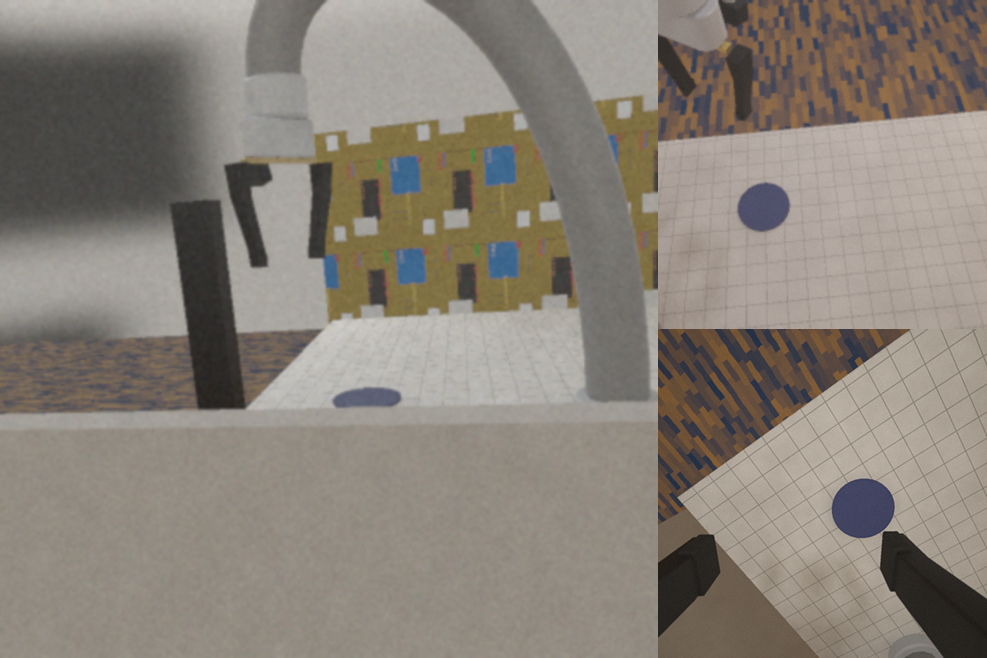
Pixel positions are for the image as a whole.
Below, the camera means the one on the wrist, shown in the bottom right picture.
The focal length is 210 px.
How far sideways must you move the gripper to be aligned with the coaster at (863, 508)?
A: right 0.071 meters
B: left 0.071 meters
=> A: right 0.071 meters
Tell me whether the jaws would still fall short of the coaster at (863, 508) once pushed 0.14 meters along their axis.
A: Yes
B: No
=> A: Yes
